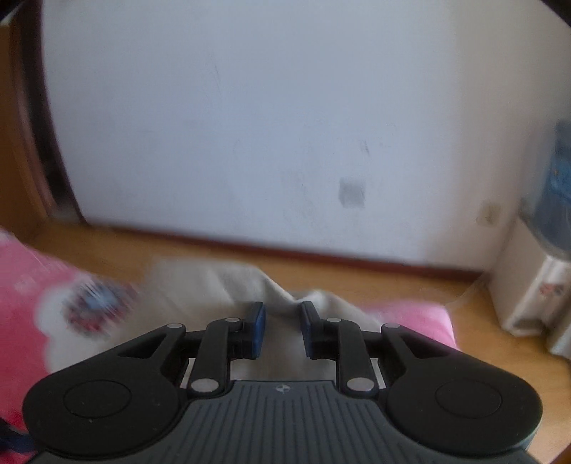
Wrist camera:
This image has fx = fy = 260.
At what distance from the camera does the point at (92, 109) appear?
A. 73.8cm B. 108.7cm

A. 73.8cm

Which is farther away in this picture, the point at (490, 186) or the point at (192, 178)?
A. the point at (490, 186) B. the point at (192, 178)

B. the point at (192, 178)

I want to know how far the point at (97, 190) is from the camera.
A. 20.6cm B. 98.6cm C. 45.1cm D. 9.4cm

B. 98.6cm

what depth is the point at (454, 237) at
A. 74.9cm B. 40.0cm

A. 74.9cm

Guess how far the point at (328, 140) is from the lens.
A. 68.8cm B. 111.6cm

A. 68.8cm

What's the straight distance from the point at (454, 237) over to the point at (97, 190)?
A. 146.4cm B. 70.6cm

A. 146.4cm

